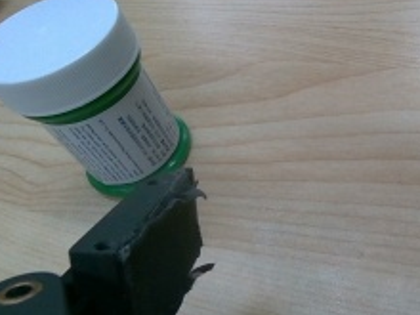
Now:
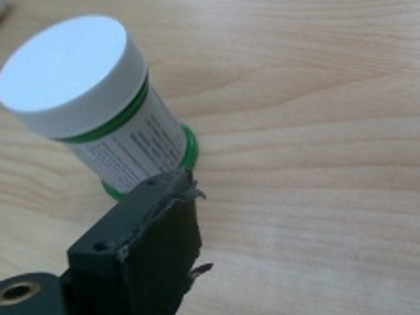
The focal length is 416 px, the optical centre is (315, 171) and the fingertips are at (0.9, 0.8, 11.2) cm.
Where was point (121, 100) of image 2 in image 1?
[109, 76]
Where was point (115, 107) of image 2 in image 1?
[103, 84]
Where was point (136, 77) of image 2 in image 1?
[127, 52]
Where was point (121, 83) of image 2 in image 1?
[111, 55]
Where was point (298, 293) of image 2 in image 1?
[298, 292]
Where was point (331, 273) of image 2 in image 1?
[333, 272]
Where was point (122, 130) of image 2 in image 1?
[109, 112]
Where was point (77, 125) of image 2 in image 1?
[59, 101]
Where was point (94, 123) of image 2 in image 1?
[78, 100]
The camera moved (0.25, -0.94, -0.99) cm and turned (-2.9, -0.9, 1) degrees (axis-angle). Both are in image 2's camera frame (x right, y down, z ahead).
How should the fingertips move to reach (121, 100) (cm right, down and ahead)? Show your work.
Same point in image 1: (109, 76)
Lens distortion: small
Without the rotation = (109, 76) rotated by (2.9, 0.9, -1) degrees = (113, 58)
Shift in y = 58 - 100 = -42 px
Pixels from centre = 58 - 171 = -113 px
Depth = (focal length * move down - pixels from centre * move ahead) / shift = (416 * (-0.94) - (-113) * (-0.99)) / (-42) = (-391.04 - 111.87) / (-42) = -502.91 / (-42) = 12.0 cm
Right of the camera = (x - centre x) * depth / focal length = (121 - 315) * 12.0 / 416 = -5.6 cm
Down from the camera = (y - centre y) * depth / focal length = (100 - 171) * 12.0 / 416 = -2.0 cm
Offset = (right, down, depth) - fingertips = (-5.6, -2.0, 12.0) - (0.9, 0.8, 11.2) = (-6.5, -2.8, 0.8) cm
Between the fingers? no
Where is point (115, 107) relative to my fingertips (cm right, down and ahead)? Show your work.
Same point in image 1: (103, 84)
Lens distortion: small
Without the rotation = (103, 84) rotated by (2.9, 0.9, -1) degrees = (107, 66)
Shift in y = 66 - 107 = -41 px
Pixels from centre = 66 - 171 = -105 px
Depth = (focal length * move down - pixels from centre * move ahead) / shift = (416 * (-0.94) - (-105) * (-0.99)) / (-41) = (-391.04 - 103.95) / (-41) = -494.99 / (-41) = 12.1 cm
Right of the camera = (x - centre x) * depth / focal length = (115 - 315) * 12.1 / 416 = -5.8 cm
Down from the camera = (y - centre y) * depth / focal length = (107 - 171) * 12.1 / 416 = -1.9 cm
Offset = (right, down, depth) - fingertips = (-5.8, -1.9, 12.1) - (0.9, 0.8, 11.2) = (-6.7, -2.7, 0.9) cm
Between the fingers? no
